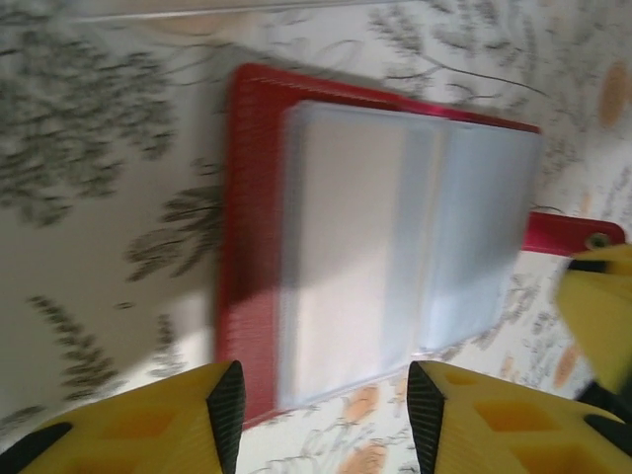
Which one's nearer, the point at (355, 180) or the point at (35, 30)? The point at (35, 30)
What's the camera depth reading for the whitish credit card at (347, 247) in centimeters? About 12.1 cm
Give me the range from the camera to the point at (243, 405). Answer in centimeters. About 9.3 cm
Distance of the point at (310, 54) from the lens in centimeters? About 10.7 cm
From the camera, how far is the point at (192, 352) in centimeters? About 10.8 cm
